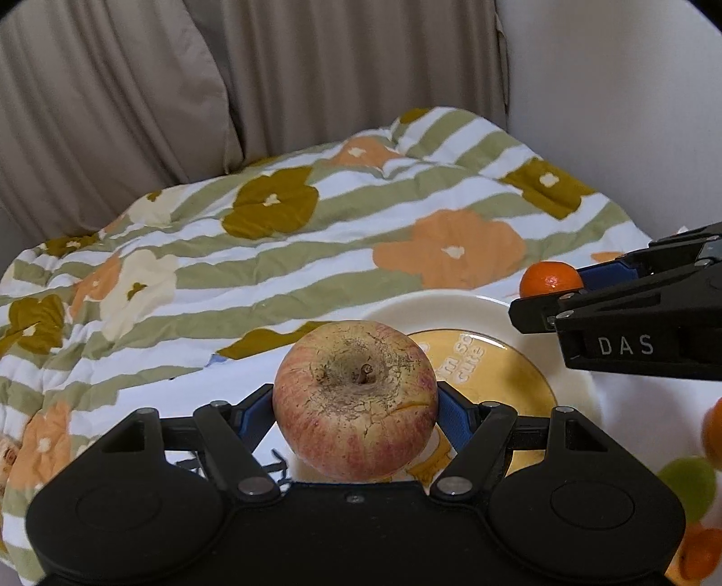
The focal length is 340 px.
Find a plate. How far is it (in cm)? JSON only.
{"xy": [433, 306], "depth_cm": 25.0}
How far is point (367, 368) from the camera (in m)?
0.125
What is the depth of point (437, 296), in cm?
24.7
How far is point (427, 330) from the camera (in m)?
0.255
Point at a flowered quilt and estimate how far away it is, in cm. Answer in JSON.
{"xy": [271, 253], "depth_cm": 67.6}
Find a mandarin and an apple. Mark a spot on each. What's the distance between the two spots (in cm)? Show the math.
Mandarin: pixel (548, 278), depth ≈ 15.1 cm
Apple: pixel (356, 399), depth ≈ 11.4 cm
Offset across the image ≈ 10.9 cm
Depth offset = 15.1 − 11.4 = 3.7 cm
Straight-line distance = √(offset across the image² + depth offset²) = √(10.9² + 3.7²) = 11.5 cm
